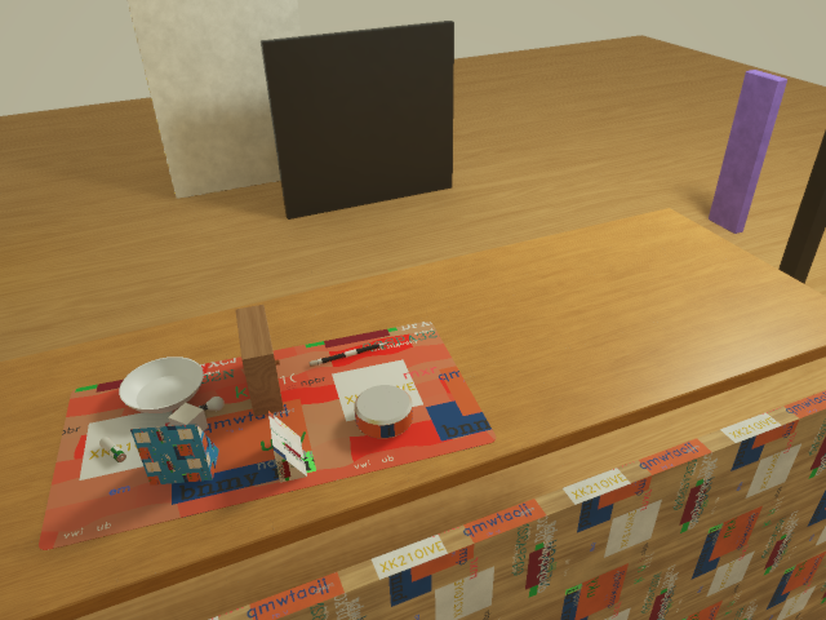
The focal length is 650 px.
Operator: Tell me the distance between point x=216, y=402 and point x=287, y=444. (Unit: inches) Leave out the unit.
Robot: 6.4
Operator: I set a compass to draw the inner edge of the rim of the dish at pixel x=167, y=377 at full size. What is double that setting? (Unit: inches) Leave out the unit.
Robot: 4.7
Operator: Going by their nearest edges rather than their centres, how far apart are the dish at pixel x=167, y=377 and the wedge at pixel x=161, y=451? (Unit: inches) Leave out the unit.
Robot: 2.8
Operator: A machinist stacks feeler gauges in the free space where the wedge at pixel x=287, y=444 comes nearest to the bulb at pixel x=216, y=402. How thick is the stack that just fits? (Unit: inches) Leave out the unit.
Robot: 4.4
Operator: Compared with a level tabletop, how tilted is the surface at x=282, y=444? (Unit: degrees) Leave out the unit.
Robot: 59
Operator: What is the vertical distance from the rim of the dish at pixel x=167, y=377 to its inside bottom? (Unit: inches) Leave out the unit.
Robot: 0.9
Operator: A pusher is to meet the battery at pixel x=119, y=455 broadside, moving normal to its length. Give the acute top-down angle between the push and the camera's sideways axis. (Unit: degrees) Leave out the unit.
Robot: 48
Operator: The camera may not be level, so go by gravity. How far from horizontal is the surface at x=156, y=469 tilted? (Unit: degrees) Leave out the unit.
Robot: 90
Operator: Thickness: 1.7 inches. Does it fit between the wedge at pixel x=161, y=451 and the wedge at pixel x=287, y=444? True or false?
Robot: true
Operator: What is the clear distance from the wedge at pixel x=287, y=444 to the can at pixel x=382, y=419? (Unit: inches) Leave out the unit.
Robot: 3.3
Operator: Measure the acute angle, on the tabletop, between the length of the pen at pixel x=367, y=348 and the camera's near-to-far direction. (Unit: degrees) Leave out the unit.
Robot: 68
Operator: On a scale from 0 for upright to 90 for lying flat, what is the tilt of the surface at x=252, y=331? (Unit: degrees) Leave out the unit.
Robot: 90
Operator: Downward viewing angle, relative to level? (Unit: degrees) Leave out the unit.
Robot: 34
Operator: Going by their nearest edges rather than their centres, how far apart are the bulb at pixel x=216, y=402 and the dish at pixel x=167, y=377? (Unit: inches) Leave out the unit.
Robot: 0.7
